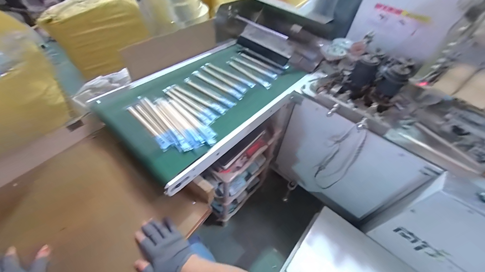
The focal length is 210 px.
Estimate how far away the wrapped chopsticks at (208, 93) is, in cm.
71.6
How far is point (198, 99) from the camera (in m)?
0.690
